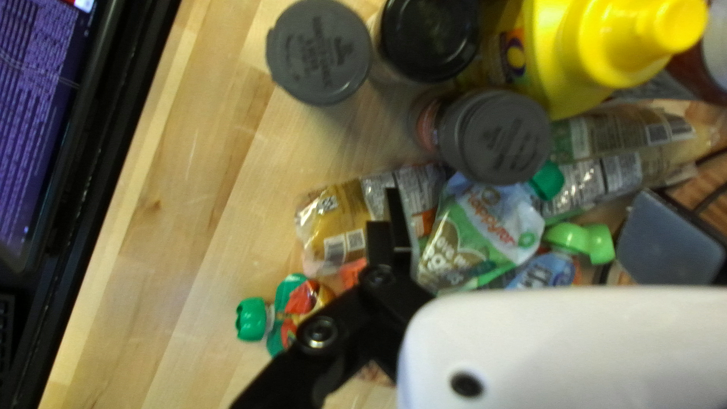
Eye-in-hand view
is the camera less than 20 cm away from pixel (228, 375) No
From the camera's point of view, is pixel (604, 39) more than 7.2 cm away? Yes
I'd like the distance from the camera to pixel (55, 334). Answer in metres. Somewhere near 0.299 m.
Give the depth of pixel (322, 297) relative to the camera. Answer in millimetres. About 291 mm.
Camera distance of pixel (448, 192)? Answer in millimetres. Looks like 257 mm.
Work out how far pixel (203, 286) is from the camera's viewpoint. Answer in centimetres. About 30.0 cm from the camera.
